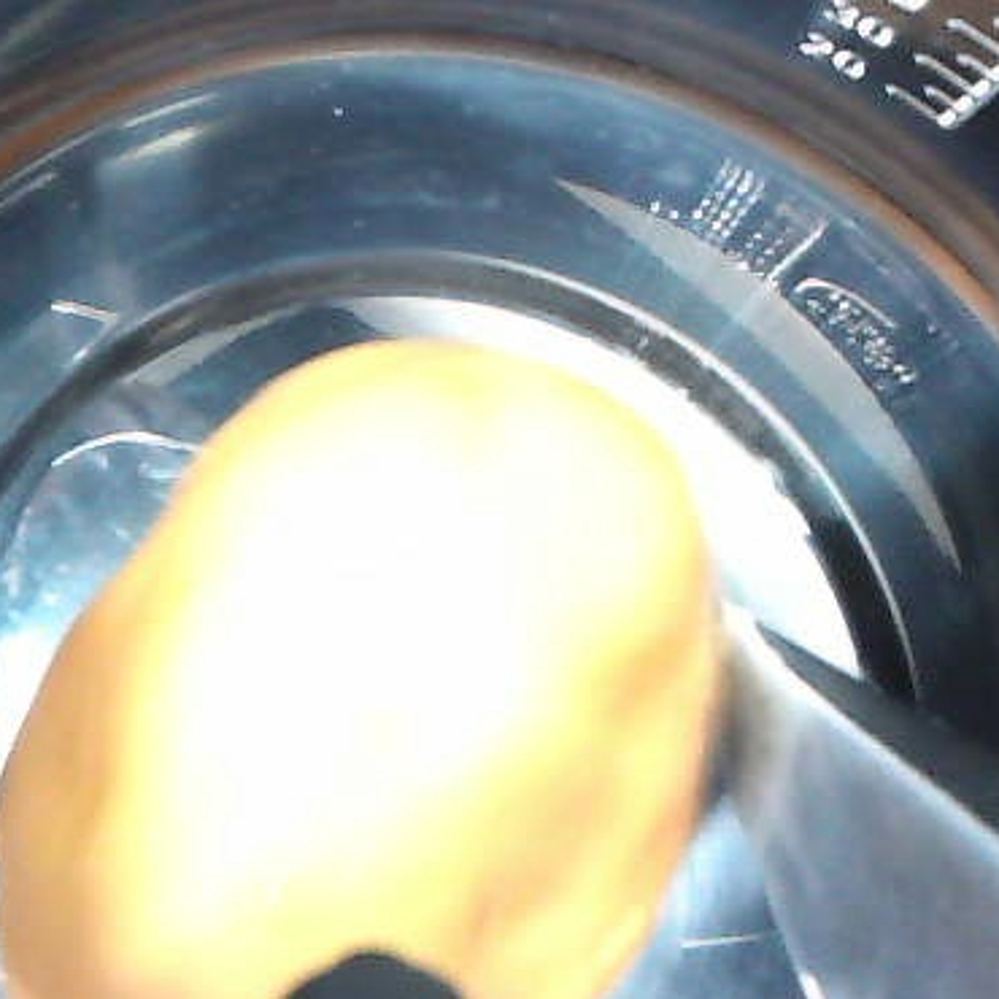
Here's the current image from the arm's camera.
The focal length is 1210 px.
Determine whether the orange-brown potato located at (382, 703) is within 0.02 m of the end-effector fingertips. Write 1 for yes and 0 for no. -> 0
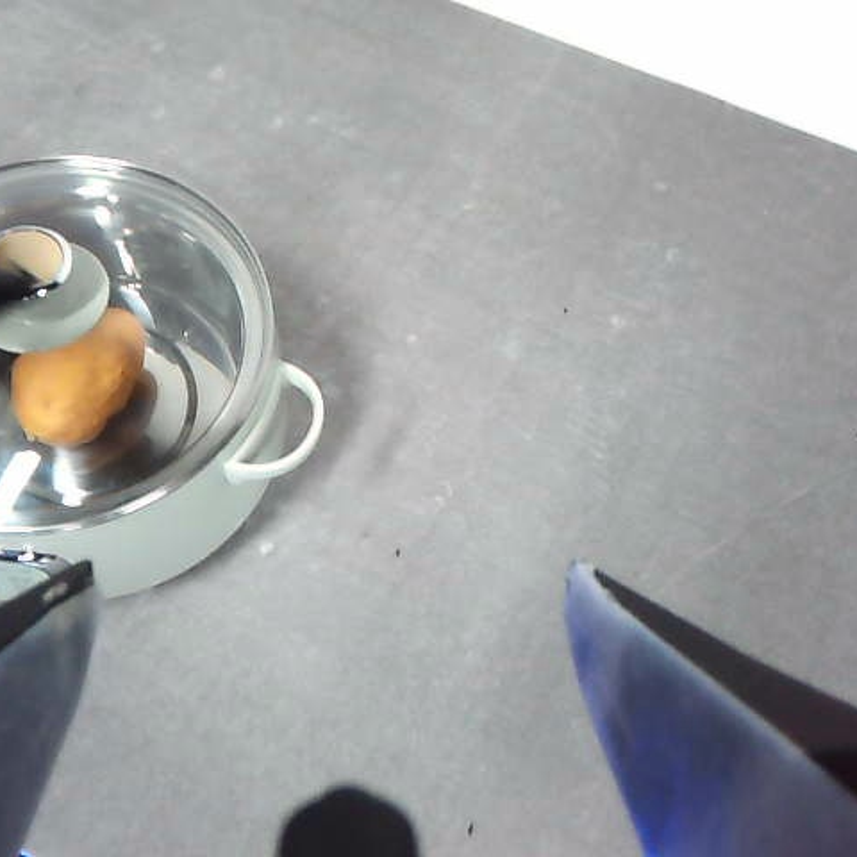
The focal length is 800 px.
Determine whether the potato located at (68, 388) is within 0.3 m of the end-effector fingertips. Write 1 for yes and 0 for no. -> 0
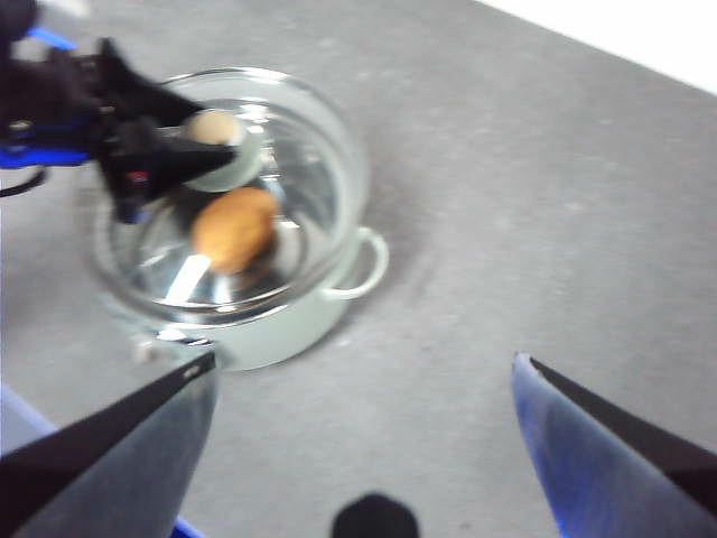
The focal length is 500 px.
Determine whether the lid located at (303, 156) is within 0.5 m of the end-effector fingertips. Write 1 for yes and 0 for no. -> 1
